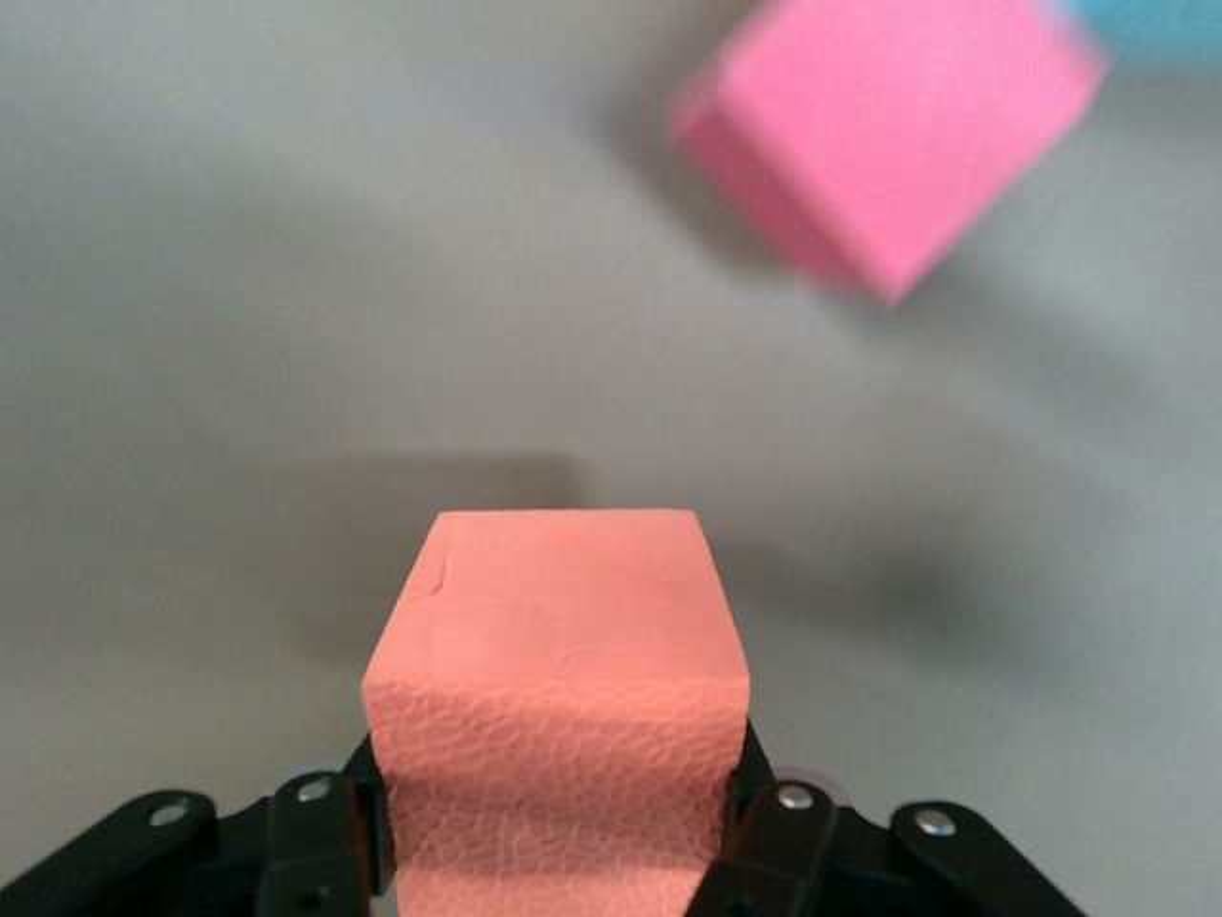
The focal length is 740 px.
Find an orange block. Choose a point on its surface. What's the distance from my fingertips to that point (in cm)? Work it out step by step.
Where the fingertips would meet: pixel (570, 746), depth ≈ 16.4 cm
Orange block: pixel (554, 686), depth ≈ 11.2 cm
Ahead = object depth − fingertip depth = 11.2 − 16.4 = -5.2 cm
Right of the fingertips ≈ 0.1 cm
Down from the fingertips ≈ -2.9 cm
Straight-line distance = √(ahead² + right² + down²) = √((-5.2)² + 0.1² + (-2.9)²) = 6.0 cm
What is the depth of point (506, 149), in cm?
20.2
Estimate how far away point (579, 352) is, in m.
0.218
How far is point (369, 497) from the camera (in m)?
0.223
